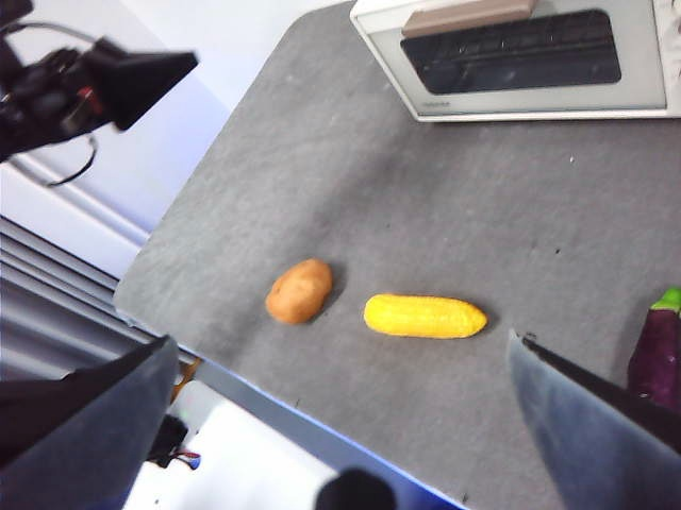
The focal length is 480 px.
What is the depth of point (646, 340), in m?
0.38
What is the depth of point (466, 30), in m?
0.49
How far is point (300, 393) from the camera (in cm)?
55.9
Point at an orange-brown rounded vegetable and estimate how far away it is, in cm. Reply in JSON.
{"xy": [299, 291], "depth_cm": 57.5}
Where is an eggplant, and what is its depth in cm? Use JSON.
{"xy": [653, 363], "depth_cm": 35.7}
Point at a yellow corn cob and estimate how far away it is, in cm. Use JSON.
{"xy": [400, 316], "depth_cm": 49.0}
